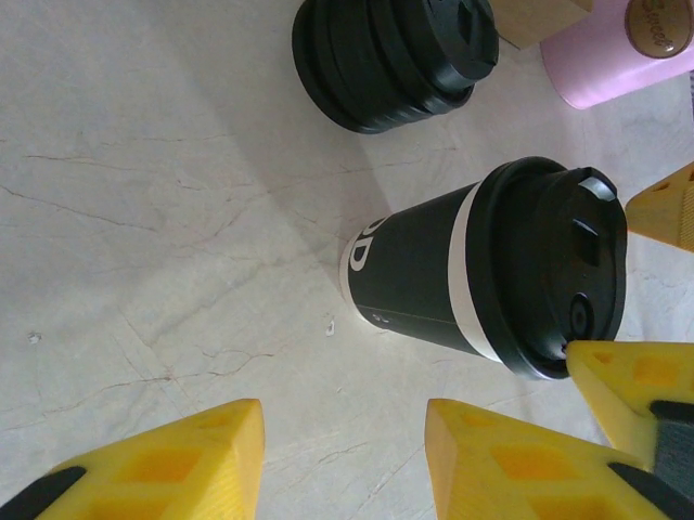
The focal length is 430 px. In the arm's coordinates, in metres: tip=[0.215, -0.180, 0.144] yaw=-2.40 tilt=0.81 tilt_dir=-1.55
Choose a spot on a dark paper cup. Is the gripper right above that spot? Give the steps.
Dark paper cup: pixel (502, 270)
Where the gripper would land: (185, 366)
Offset right in the picture ~ 0.076 m
Offset up in the picture ~ 0.039 m
Picture right, in the arm's axes = (cos(yaw), sin(yaw)) = (cos(-2.40), sin(-2.40)) = (-0.737, -0.675)
Picture up, in the arm's axes = (-sin(yaw), cos(yaw)) = (0.675, -0.737)
Move = offset right * picture right + offset up * picture up = 0.076 * (-0.737, -0.675) + 0.039 * (0.675, -0.737) = (-0.030, -0.080) m
Goal = tip + move = (0.215, -0.180) + (-0.030, -0.080) = (0.185, -0.260) m
Length of the move = sqrt((-0.030)**2 + (-0.080)**2) = 0.085 m
Lined up (within 0.02 m)? 0.085 >= 0.02, so no
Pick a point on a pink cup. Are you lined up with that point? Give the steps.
Pink cup: pixel (632, 43)
Where the gripper would land: (185, 366)
Offset right in the picture ~ 0.302 m
Offset up in the picture ~ 0.229 m
Picture right, in the arm's axes = (cos(yaw), sin(yaw)) = (cos(-2.40), sin(-2.40)) = (-0.737, -0.675)
Picture up, in the arm's axes = (-sin(yaw), cos(yaw)) = (0.675, -0.737)
Move = offset right * picture right + offset up * picture up = 0.302 * (-0.737, -0.675) + 0.229 * (0.675, -0.737) = (-0.068, -0.373) m
Goal = tip + move = (0.215, -0.180) + (-0.068, -0.373) = (0.147, -0.553) m
Length of the move = sqrt((-0.068)**2 + (-0.373)**2) = 0.379 m
Lined up (within 0.02 m)? 0.379 >= 0.02, so no
